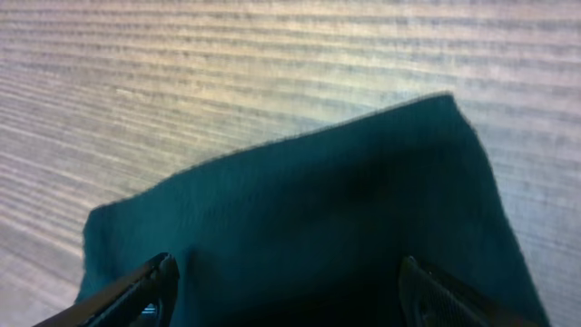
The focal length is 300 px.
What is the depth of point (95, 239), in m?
0.13
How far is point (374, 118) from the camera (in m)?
0.11
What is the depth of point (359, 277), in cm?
10.2
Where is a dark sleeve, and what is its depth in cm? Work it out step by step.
Pixel: (319, 200)
Edges: (92, 212), (501, 210)
Apparent size = sqrt((501 - 92)^2 + (212 - 210)^2) = 409 px
Physical size ≈ 16.4 cm
Distance from the camera = focal length * physical size / apparent size = 300 * 16.4 / 409 = 12.0 cm
